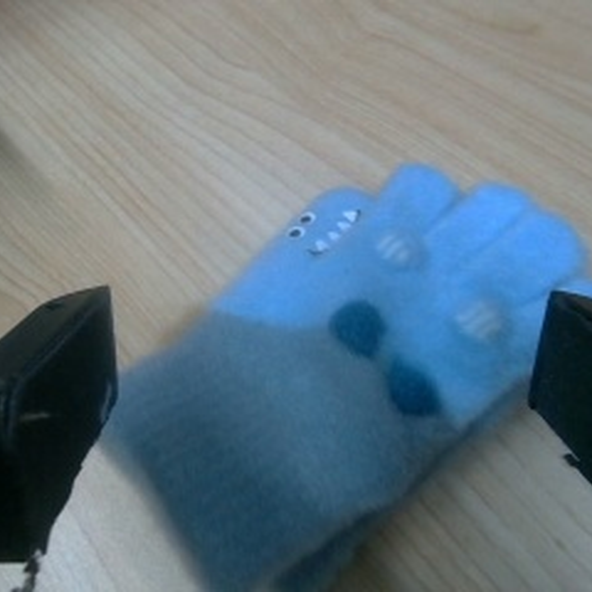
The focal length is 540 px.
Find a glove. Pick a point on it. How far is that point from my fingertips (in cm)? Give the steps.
Where the fingertips would meet: pixel (312, 326), depth ≈ 11.2 cm
Glove: pixel (390, 324), depth ≈ 13.1 cm
Forward = object depth − fingertip depth = 13.1 − 11.2 = 1.9 cm
Right of the fingertips ≈ 2.1 cm
Down from the fingertips ≈ 0.1 cm
Straight-line distance = √(forward² + right² + down²) = √(1.9² + 2.1² + 0.1²) = 2.8 cm
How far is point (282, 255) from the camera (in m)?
0.151
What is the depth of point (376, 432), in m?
0.115
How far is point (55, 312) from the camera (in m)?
0.085
